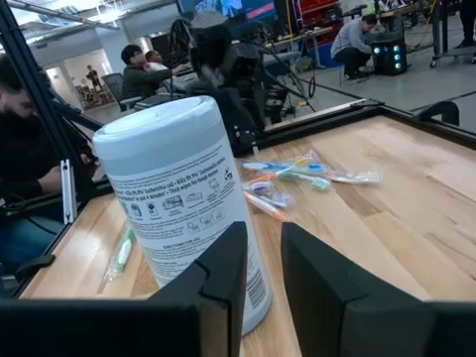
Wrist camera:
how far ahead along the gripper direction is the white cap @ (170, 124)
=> around 12.9 cm
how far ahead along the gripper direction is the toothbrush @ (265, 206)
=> around 36.1 cm
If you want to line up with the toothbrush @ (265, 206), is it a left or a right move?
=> right
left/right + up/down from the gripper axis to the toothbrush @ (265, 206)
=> 3.9 cm right; 16.1 cm down
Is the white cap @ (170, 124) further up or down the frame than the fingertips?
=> up
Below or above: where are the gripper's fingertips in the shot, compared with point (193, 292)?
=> above
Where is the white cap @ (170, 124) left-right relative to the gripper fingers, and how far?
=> 5.5 cm left
